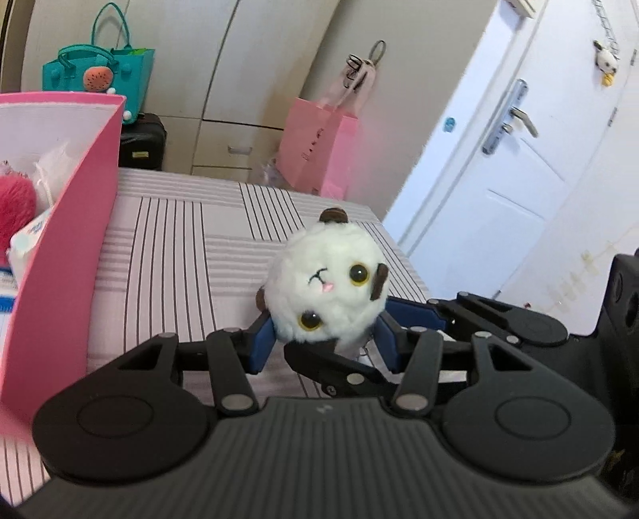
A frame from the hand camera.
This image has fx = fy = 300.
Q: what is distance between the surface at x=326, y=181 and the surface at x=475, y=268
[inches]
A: 26.3 inches
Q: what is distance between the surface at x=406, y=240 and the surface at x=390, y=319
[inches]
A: 26.1 inches
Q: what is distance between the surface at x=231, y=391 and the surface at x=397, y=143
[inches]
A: 26.8 inches
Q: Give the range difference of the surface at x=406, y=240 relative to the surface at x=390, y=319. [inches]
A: 24.9 inches
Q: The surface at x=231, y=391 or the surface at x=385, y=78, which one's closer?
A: the surface at x=231, y=391
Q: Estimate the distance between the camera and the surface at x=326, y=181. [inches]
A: 30.3 inches
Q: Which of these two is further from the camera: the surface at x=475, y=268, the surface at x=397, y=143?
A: the surface at x=475, y=268
